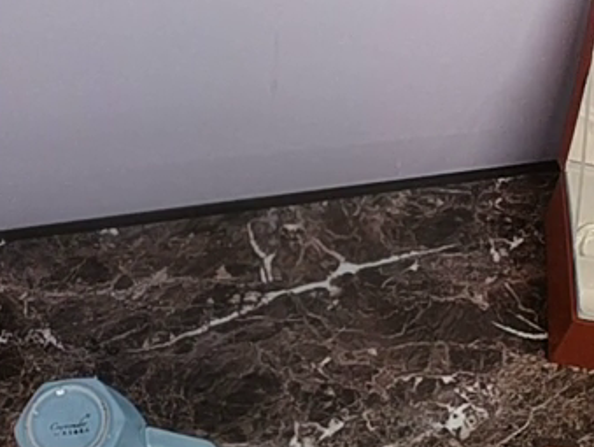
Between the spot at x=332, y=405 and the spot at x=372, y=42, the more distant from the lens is the spot at x=372, y=42.
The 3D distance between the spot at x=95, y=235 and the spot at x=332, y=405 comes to 26.7 centimetres.
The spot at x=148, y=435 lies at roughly 31.1 centimetres from the camera.
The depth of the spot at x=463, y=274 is 50.3 centimetres.
